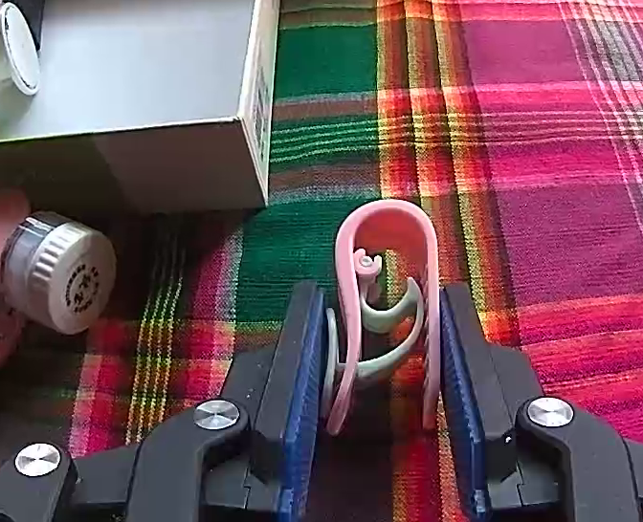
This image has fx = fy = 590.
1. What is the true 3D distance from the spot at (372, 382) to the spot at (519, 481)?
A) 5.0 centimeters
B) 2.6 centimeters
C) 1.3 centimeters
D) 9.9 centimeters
A)
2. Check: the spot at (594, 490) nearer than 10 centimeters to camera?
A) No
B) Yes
B)
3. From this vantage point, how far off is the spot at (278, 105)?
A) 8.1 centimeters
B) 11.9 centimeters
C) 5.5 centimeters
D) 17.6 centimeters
D)
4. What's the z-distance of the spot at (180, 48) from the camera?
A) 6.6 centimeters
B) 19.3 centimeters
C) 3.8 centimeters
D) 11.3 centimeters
B)
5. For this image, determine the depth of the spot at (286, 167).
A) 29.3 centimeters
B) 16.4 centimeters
B)
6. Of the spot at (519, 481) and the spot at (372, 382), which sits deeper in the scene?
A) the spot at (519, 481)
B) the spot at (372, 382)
B)
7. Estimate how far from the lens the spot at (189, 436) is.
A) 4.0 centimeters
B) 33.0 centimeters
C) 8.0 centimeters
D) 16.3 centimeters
C)
